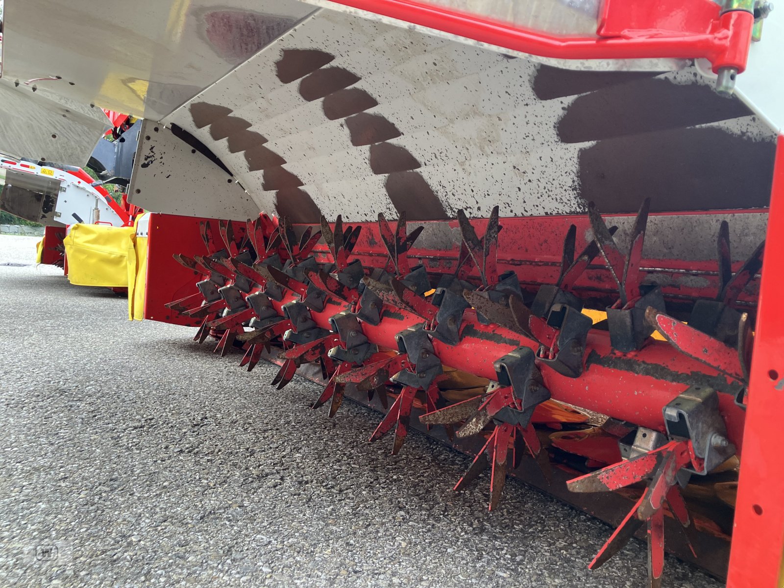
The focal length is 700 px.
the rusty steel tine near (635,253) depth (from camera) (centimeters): 107.6
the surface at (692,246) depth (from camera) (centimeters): 124.3
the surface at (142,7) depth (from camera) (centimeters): 123.8
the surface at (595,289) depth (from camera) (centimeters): 138.0
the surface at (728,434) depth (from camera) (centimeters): 95.2
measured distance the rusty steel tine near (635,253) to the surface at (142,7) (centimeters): 93.6
